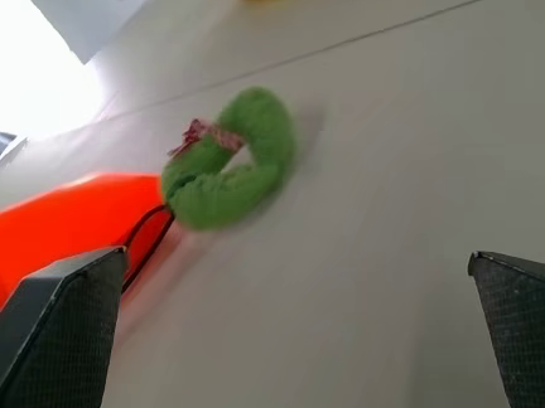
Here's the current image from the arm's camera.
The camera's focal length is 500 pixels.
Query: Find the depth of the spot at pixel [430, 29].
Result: 230 mm
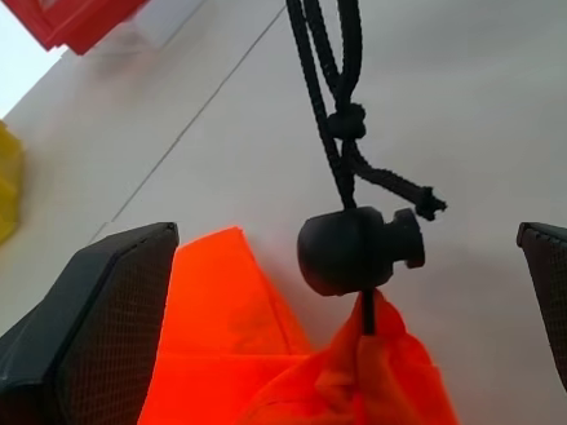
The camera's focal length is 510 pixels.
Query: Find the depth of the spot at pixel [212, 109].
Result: 305 mm
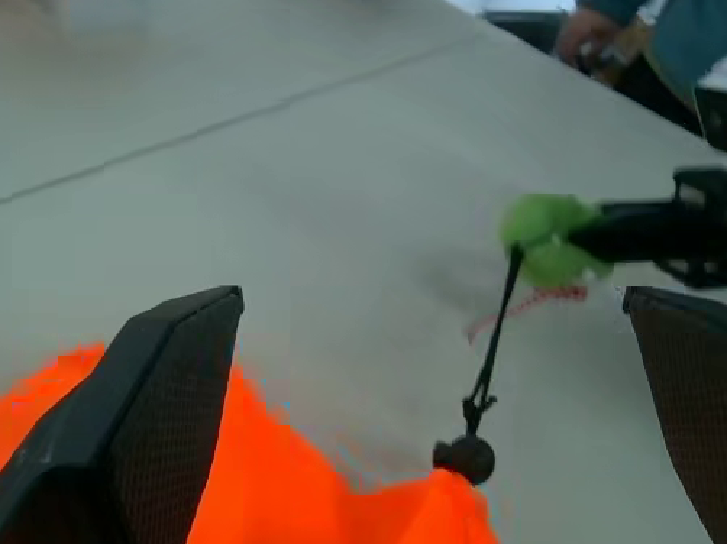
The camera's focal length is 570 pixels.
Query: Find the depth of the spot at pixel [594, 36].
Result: 864 mm
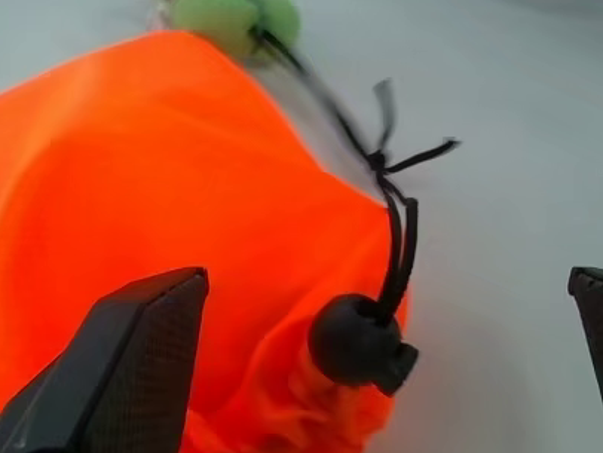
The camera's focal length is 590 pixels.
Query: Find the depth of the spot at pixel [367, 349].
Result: 101 mm
